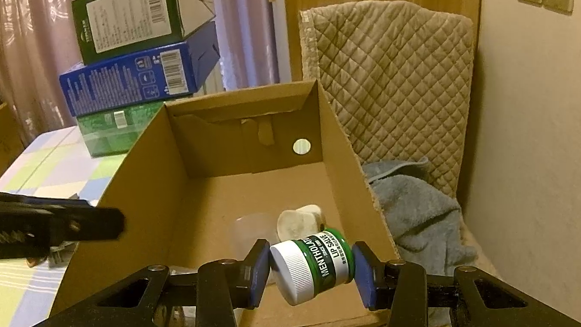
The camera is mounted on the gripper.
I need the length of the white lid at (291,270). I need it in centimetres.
2.7 centimetres end to end.
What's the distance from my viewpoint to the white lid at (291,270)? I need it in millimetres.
I'd say 124 millimetres.
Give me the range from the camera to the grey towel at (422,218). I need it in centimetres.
65.0 centimetres.
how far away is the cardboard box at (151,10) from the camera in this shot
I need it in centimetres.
Looks like 41.4 centimetres.
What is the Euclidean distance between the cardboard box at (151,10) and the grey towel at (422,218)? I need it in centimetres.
roughly 64.4 centimetres
